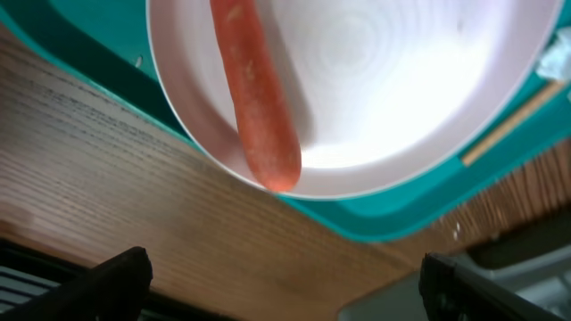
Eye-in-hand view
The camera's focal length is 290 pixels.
<question>The teal tray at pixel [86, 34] sits on which side of the fingers, left or right?
A. right B. left</question>
<answer>B. left</answer>
<question>How far do I need to slide sideways to line up with the carrot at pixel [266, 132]?</question>
<answer>0.9cm to the left</answer>
<question>quick one: wrist camera frame, up or down for the fingers to point at the teal tray
A. up B. down</question>
<answer>A. up</answer>
<question>How far are the tips of the gripper jaws from the plate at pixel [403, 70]?
A. 21.0cm B. 12.7cm</question>
<answer>B. 12.7cm</answer>
<question>Measured only along the gripper's pointing direction, how far away from the fingertips is the carrot?
A. 1.1cm B. 6.5cm C. 2.0cm D. 3.7cm</question>
<answer>B. 6.5cm</answer>
<question>To aim the TCP right at the carrot, is that up or down in the image?
A. up B. down</question>
<answer>A. up</answer>
<question>Does the TCP fall short of the teal tray after 10cm along its heading?
A. No B. Yes</question>
<answer>A. No</answer>
